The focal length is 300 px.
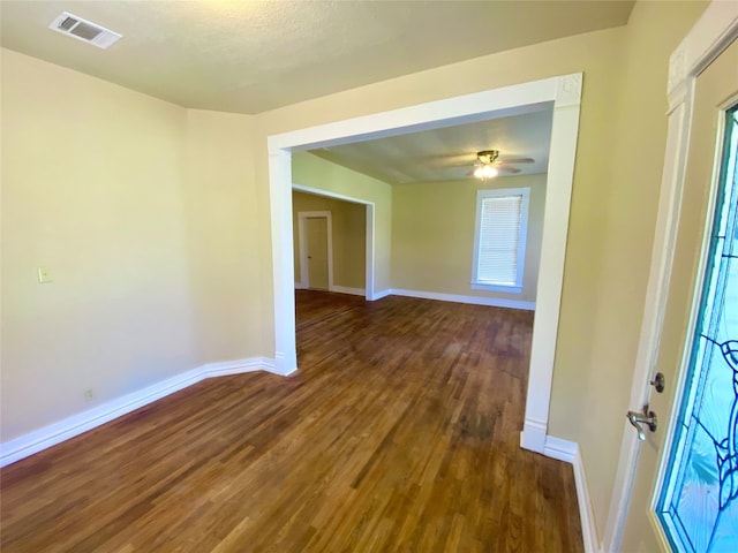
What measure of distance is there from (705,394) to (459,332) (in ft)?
13.0

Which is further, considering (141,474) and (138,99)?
(138,99)

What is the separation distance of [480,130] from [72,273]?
12.6ft

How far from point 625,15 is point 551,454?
8.40 ft

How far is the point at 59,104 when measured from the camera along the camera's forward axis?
80.7 inches

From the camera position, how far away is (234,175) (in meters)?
2.96

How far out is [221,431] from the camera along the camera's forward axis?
90.2 inches

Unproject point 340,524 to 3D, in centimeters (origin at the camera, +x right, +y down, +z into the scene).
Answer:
(-15, 128, 154)

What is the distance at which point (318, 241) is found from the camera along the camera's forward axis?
765 centimetres

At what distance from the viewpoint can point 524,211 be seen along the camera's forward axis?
5.79 m

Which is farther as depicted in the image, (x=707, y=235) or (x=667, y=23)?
(x=667, y=23)

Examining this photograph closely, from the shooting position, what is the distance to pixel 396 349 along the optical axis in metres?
3.91

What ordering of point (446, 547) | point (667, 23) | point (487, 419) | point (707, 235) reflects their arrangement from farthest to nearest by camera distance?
point (487, 419) > point (446, 547) > point (667, 23) > point (707, 235)

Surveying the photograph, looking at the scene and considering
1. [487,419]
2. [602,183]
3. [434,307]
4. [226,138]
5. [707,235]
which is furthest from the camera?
[434,307]

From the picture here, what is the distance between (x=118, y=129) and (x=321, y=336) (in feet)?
10.3

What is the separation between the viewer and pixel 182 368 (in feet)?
9.68

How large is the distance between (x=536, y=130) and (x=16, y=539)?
16.0ft

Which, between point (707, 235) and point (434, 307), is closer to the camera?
point (707, 235)

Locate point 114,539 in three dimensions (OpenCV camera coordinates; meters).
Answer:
(-1.24, 1.29, 1.46)

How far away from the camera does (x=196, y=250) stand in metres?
2.94

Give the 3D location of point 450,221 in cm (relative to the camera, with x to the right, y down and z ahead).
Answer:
(176, -118, 646)

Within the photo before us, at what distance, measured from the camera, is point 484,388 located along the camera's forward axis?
9.62 ft

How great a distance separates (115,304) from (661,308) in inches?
132
